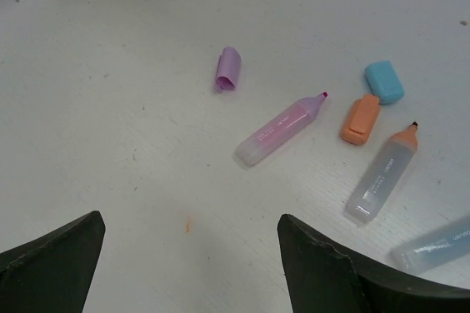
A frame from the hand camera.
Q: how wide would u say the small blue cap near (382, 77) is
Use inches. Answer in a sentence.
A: The small blue cap near (382, 77) measures 0.9 in across.
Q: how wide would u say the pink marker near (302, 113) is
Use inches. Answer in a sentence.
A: The pink marker near (302, 113) measures 0.9 in across.
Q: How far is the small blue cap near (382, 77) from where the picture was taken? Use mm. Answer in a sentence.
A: The estimated depth of the small blue cap near (382, 77) from the camera is 297 mm.
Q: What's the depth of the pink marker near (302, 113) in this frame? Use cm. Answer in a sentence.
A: The pink marker near (302, 113) has a depth from the camera of 29.9 cm.
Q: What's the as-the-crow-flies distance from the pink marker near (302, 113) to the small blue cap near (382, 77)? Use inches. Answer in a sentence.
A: The segment joining the pink marker near (302, 113) and the small blue cap near (382, 77) has a length of 3.2 in.
